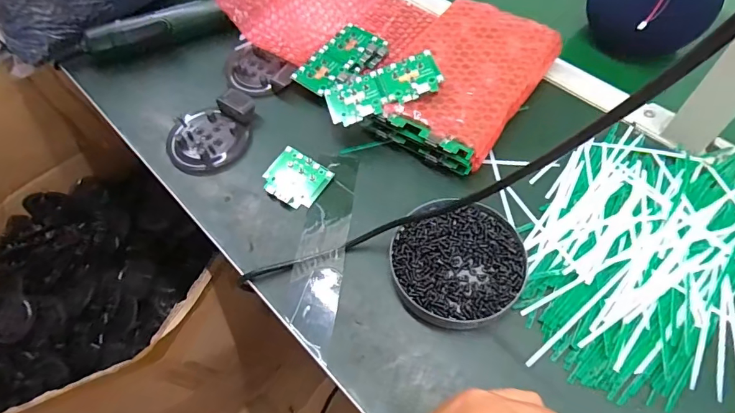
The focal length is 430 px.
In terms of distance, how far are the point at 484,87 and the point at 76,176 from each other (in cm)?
89.2

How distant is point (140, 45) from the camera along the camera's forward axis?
0.53 metres

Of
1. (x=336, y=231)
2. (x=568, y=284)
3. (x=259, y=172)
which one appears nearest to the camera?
(x=568, y=284)

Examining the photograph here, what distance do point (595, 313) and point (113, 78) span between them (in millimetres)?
596

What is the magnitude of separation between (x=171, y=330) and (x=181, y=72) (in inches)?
12.47

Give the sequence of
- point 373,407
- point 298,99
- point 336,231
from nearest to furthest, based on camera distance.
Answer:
point 373,407 → point 336,231 → point 298,99

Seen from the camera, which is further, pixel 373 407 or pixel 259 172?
pixel 259 172

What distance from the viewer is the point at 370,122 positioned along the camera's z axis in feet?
1.52

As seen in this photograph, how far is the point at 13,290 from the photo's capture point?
2.737 ft

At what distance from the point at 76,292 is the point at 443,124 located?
83.6cm

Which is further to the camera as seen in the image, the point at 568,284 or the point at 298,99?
the point at 298,99

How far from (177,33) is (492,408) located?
536 millimetres

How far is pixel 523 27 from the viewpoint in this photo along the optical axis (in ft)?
1.59

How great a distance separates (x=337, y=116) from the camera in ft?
1.43

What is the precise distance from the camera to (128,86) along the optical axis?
54.9 centimetres

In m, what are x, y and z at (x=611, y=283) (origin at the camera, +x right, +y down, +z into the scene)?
(0.202, 0.063, 0.358)

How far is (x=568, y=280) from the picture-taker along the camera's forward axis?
1.202 ft

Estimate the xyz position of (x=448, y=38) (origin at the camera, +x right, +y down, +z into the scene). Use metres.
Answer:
(0.089, -0.184, 0.478)

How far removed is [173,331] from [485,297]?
346mm

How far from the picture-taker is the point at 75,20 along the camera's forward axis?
54.1 centimetres

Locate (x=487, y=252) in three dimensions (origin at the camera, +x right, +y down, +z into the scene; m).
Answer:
(0.102, 0.040, 0.371)

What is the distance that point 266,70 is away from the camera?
0.53 metres

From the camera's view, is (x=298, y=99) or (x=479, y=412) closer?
(x=479, y=412)
